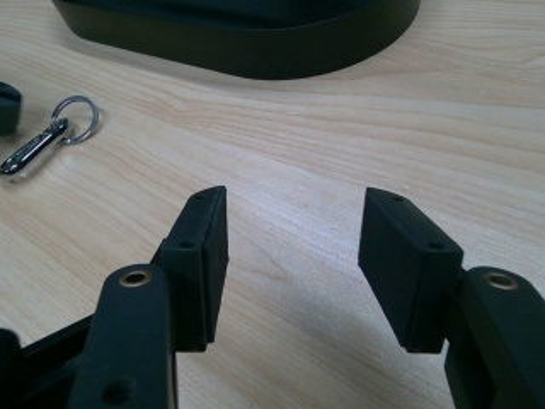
Question: Could you check which is nearer to the camera, the carabiner at (46, 144) or the surface at (33, 314)?
Answer: It looks like the surface at (33, 314) is nearer.

Question: the depth at the surface at (321, 273)? No need to be exact.
Answer: The camera is 5 in from the surface at (321, 273).

Question: Work out how far the surface at (344, 391) is from the camera's viewpoint. No need to be exact.
Answer: 5 in from the camera.

Question: I need to know: is the surface at (244, 65) nearer the camera than the surface at (84, 74) is?
Answer: Yes

Question: depth from camera for the surface at (310, 36)
No need to be exact.
Answer: The depth is 7 in.

Question: Work out how far the surface at (48, 162) is from the camera's viewpoint. No need to be exact.
Answer: 8 in.

